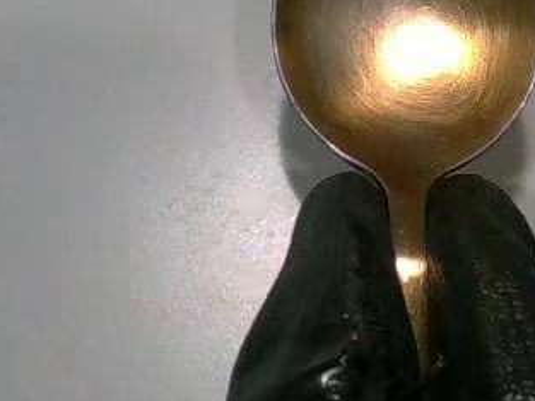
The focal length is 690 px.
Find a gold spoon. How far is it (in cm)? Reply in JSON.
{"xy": [409, 11], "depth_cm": 11.1}
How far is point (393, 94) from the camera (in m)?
0.109
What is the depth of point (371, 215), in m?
0.086
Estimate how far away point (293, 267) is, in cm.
7.6
